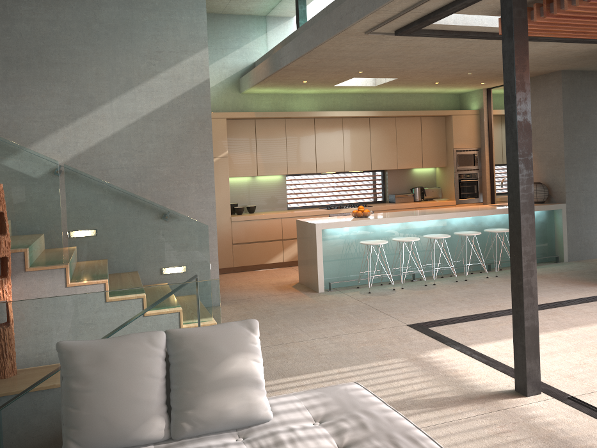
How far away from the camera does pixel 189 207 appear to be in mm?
6810

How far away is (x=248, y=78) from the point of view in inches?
352

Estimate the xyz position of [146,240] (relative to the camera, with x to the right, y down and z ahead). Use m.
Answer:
(-1.43, 0.16, 5.39)

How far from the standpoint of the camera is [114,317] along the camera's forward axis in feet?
10.8

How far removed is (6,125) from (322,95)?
5479mm

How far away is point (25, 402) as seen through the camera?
3193 millimetres

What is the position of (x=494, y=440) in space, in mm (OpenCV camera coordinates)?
(1139, 1251, 3375)

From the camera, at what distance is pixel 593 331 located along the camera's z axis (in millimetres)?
5342

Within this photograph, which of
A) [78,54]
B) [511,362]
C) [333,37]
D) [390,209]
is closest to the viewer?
[511,362]

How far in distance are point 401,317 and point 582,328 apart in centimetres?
173

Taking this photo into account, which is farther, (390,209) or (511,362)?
(390,209)

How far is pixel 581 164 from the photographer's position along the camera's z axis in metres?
8.68

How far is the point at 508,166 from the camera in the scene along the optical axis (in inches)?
152

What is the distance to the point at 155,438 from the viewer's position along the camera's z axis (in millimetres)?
2693

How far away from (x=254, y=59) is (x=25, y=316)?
7.29m

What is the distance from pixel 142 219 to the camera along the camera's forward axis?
5.36 meters

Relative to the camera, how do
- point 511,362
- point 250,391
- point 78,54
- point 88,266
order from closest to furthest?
1. point 250,391
2. point 511,362
3. point 88,266
4. point 78,54

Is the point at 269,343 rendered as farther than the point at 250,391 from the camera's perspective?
Yes

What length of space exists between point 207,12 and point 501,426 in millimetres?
7930

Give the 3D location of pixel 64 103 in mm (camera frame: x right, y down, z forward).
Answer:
(-2606, -1347, 6274)

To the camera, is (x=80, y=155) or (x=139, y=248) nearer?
(x=139, y=248)

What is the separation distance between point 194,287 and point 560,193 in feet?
23.4

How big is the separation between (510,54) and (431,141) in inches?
265
